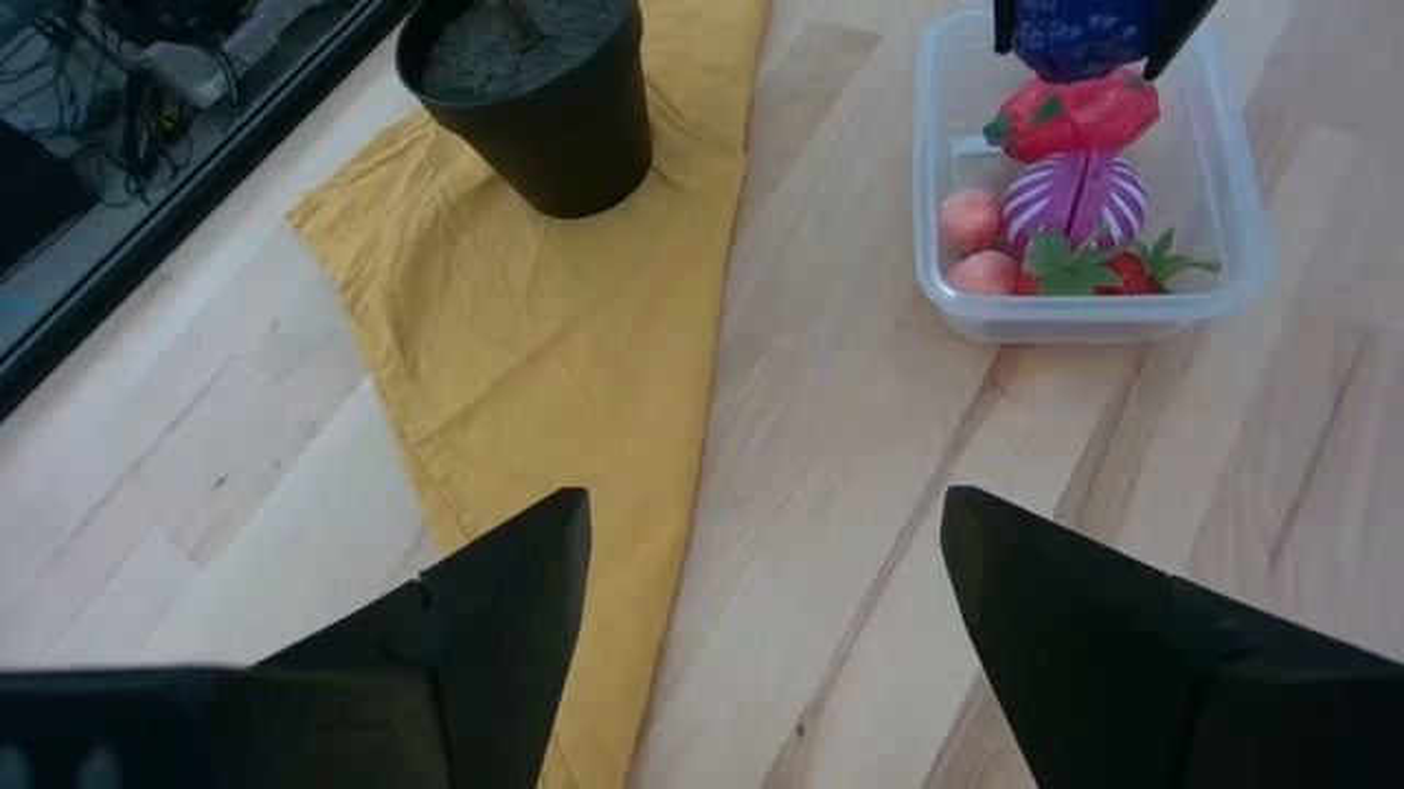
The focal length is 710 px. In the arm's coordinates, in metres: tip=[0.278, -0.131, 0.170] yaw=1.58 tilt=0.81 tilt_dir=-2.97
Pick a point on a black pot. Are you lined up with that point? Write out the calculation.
Black pot: at (562, 139)
Going straight down, the gripper lands at: (820, 654)
Offset right in the picture ≈ -0.102 m
Offset up in the picture ≈ 0.226 m
Picture right, in the arm's axes = (cos(yaw), sin(yaw)) = (cos(1.58), sin(1.58)) = (-0.009, 1.000)
Picture up, in the arm's axes = (-sin(yaw), cos(yaw)) = (-1.000, -0.009)
Move = offset right · picture right + offset up · picture up = -0.102 · (-0.009, 1.000) + 0.226 · (-1.000, -0.009) = (-0.225, -0.104) m
New position = tip + move = (0.278, -0.131) + (-0.225, -0.104) = (0.053, -0.235) m
Distance to move = √((-0.225)² + (-0.104)²) = 0.248 m
Lined up (within 0.02 m)? 0.248 ≥ 0.02, so no
